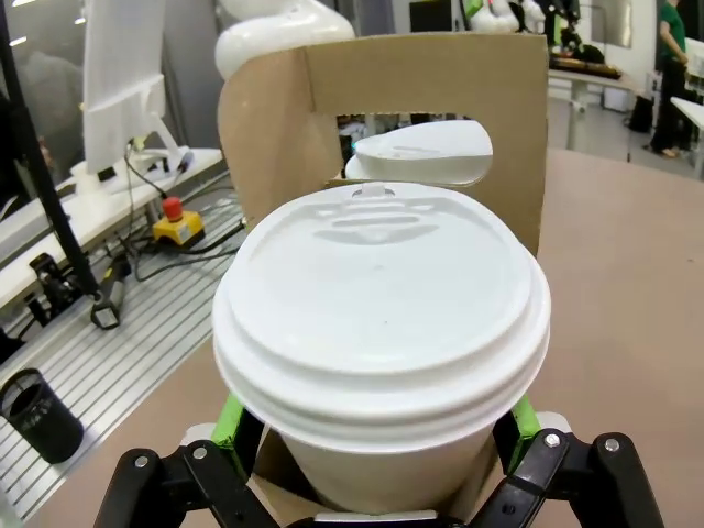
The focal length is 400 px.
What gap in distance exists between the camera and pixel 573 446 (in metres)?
0.089

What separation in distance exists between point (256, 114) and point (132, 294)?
26.62 inches

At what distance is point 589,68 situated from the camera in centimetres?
146.3

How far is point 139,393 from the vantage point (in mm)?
470

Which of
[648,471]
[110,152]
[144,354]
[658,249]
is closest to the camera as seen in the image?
[648,471]

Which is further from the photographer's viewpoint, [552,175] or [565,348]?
[552,175]

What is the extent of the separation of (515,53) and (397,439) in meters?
0.116

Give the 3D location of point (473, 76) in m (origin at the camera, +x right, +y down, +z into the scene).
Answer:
(0.039, -0.064, 0.116)

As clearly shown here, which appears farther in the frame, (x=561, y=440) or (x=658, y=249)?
(x=658, y=249)

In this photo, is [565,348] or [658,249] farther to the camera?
[658,249]

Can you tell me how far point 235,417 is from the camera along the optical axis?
10.6cm

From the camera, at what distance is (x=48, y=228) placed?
2.300 feet

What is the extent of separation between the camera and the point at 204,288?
655 mm

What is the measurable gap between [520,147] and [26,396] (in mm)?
560

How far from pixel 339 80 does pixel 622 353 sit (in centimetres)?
28.5

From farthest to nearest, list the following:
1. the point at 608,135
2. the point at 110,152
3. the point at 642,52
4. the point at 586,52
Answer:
the point at 642,52 > the point at 608,135 > the point at 586,52 > the point at 110,152

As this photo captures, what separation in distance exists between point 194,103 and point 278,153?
3.956 m

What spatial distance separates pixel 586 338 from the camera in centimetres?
28.2

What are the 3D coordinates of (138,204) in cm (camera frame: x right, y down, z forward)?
(-44.9, -14.4, 75.0)

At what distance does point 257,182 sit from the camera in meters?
0.120

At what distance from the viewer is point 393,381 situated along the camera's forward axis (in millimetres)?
66

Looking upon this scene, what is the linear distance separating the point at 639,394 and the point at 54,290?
842mm

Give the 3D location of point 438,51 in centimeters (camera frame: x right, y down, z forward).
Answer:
(2.8, -7.2, 11.5)
